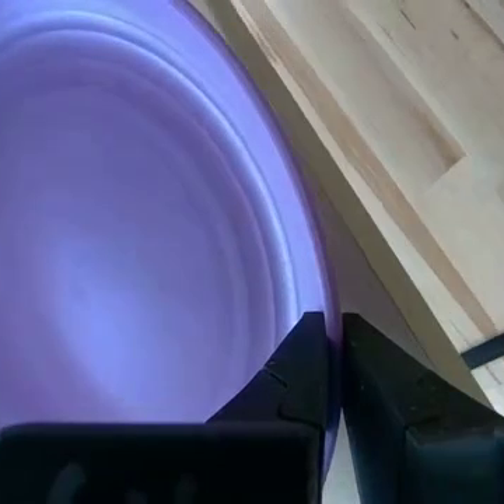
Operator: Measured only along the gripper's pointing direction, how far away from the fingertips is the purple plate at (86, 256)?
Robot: 50 mm.
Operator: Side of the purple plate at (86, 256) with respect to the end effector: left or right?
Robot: Left.
